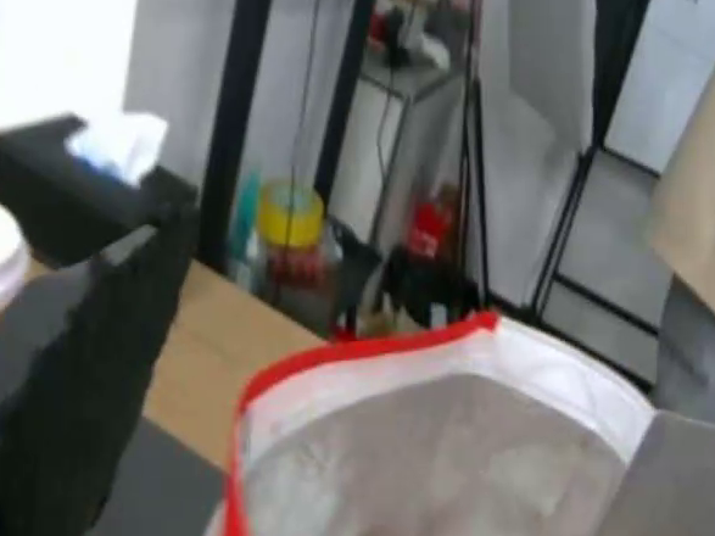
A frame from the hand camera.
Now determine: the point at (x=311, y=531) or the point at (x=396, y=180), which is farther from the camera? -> the point at (x=396, y=180)
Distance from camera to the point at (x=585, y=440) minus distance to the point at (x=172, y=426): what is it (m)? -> roughly -0.324m
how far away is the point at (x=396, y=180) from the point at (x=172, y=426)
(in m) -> roughly 1.422m
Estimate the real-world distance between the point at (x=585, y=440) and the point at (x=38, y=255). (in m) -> roughly 0.642m
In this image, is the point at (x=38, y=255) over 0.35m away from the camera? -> yes
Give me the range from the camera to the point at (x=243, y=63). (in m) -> roughly 0.905m
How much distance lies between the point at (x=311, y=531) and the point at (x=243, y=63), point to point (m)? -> roughly 0.700m
